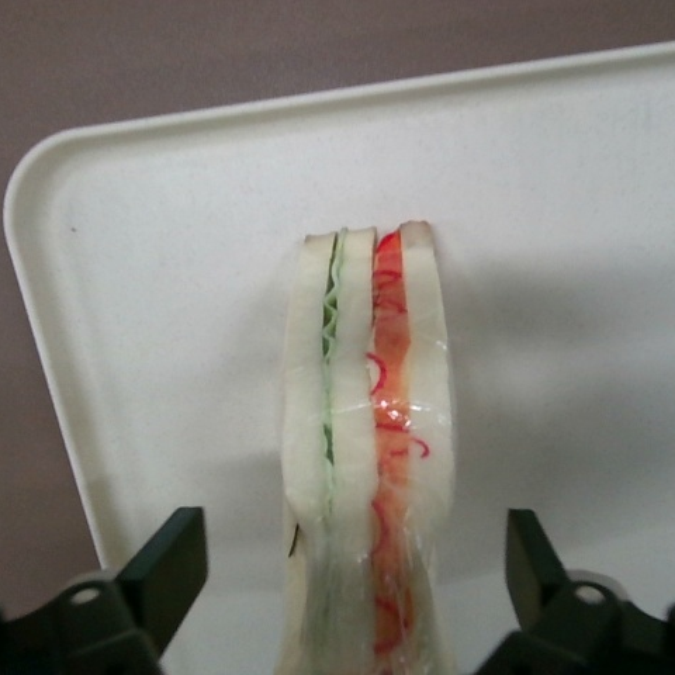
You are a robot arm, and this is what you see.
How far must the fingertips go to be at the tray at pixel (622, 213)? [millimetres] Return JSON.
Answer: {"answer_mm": 144}
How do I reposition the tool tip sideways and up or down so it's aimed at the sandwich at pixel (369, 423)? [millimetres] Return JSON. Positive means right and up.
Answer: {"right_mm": 4, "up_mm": 33}
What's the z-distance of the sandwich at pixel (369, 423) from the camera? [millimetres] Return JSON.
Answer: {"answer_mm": 148}
